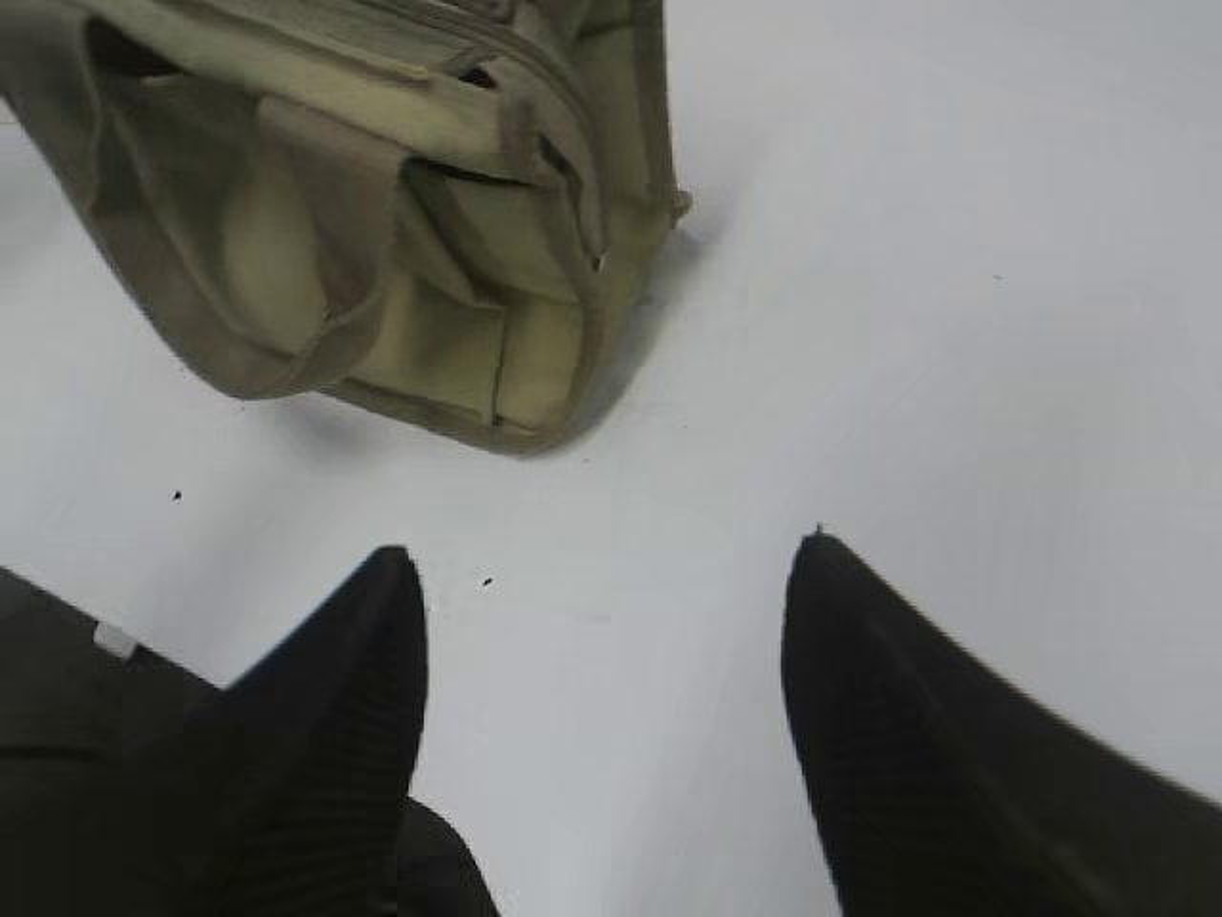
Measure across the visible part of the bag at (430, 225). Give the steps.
Physical size ≈ 23.4 cm
Edges: (88, 225), (673, 225)
Apparent size = 673 - 88 = 585 px
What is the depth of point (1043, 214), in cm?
45.4
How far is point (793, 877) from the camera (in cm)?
31.7
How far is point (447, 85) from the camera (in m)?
0.280
